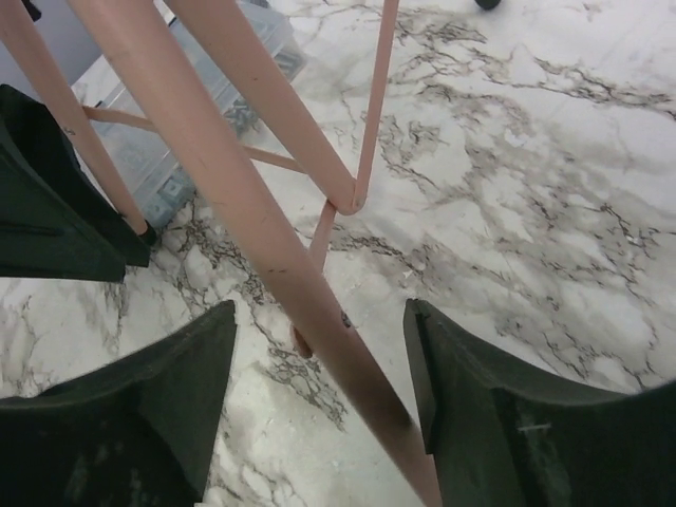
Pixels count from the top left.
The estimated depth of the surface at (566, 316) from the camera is 8.2 in.
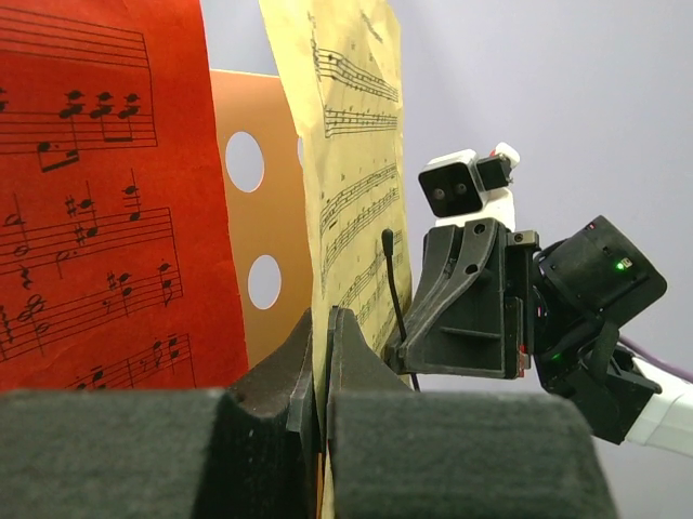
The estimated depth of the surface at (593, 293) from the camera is 12.0 in.
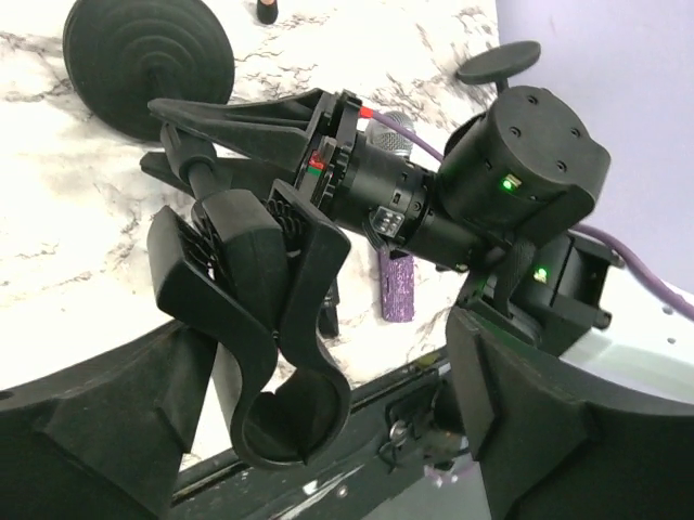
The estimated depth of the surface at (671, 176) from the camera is 23.4 in.
